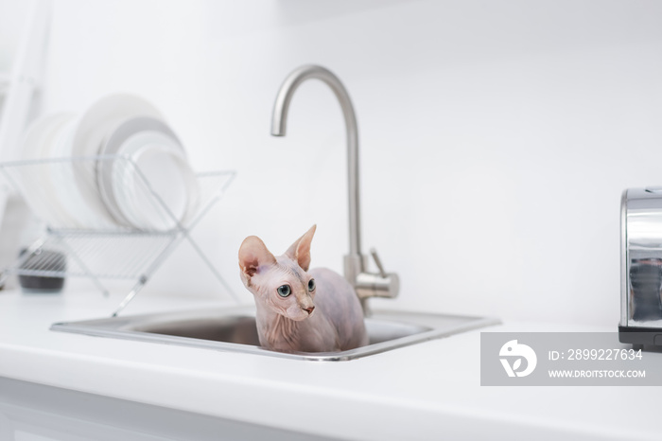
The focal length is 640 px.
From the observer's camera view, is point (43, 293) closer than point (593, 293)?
No

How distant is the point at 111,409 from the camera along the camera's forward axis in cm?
81

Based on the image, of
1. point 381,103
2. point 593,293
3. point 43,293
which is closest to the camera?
point 593,293

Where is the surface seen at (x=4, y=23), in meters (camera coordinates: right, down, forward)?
(-1.06, -0.64, 2.09)

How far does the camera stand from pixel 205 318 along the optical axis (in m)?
1.23

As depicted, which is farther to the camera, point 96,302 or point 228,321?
point 96,302

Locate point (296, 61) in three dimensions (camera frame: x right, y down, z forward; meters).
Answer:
(-0.08, -0.36, 1.47)

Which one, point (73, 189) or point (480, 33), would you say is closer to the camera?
point (480, 33)

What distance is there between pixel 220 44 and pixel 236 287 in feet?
1.97

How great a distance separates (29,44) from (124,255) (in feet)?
2.44

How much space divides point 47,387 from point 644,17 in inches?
42.6

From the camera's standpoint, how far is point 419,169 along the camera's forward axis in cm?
129

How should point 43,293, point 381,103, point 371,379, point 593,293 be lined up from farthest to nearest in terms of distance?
1. point 43,293
2. point 381,103
3. point 593,293
4. point 371,379

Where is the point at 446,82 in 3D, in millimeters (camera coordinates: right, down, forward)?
(226, -269, 1259)

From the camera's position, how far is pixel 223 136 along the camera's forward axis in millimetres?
1596

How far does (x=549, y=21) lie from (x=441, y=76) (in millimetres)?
222

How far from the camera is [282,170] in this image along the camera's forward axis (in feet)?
4.86

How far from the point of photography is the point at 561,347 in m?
0.86

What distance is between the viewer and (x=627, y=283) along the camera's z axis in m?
0.82

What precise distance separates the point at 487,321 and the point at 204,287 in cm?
79

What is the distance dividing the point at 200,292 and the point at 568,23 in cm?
104

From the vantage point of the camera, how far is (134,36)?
1.78 metres

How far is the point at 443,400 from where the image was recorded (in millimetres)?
577
